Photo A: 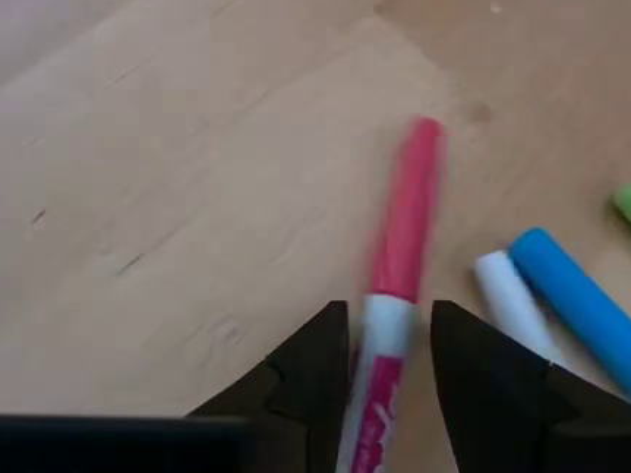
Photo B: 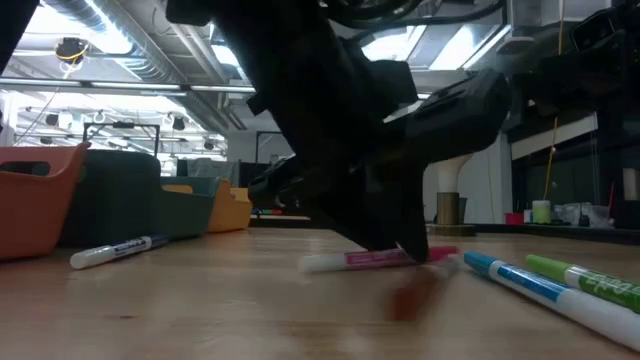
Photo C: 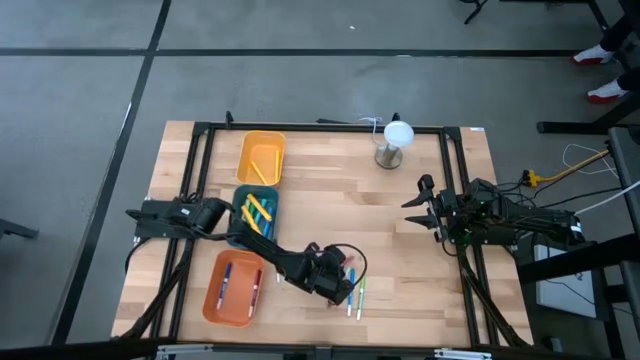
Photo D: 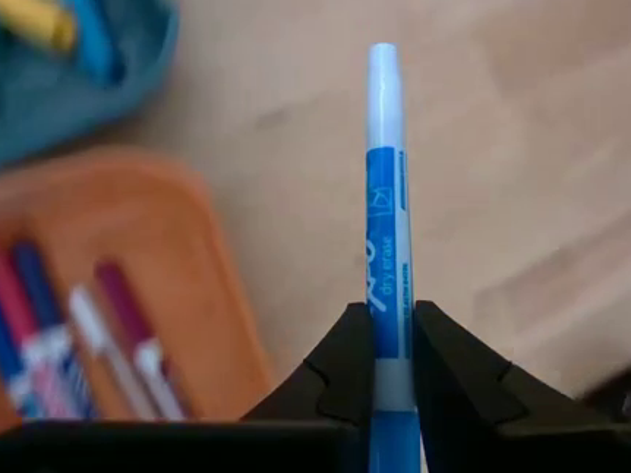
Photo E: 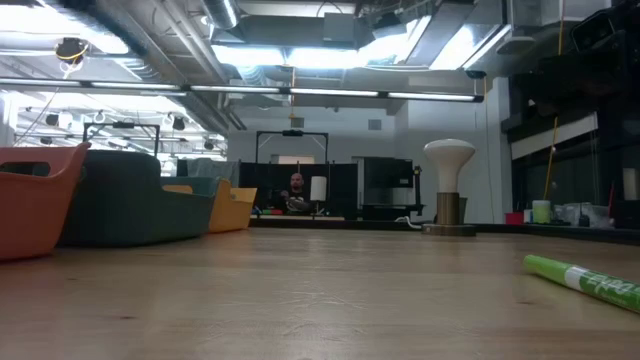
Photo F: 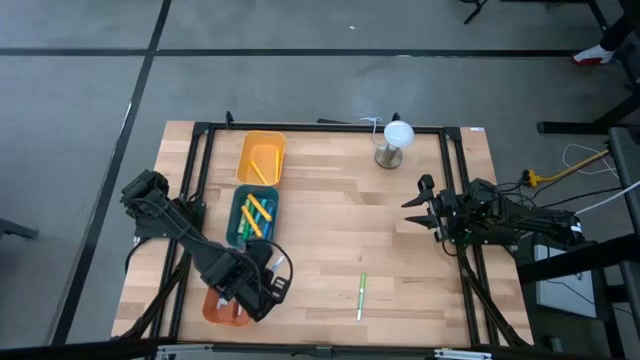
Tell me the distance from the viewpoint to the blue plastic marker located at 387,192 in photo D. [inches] Its depth is about 4.3 in.
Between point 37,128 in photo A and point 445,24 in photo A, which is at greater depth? Point 445,24 in photo A.
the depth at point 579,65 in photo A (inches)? Roughly 5.4 in.
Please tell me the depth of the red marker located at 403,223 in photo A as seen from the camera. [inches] 4.4 in, roughly.
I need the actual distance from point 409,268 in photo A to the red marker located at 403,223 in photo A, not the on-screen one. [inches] About 0.4 in, straight-line.
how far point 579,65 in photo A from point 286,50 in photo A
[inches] Approximately 3.4 in.
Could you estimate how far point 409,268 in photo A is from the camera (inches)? It's 4.3 in away.
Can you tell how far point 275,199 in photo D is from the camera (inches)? 10.1 in from the camera.
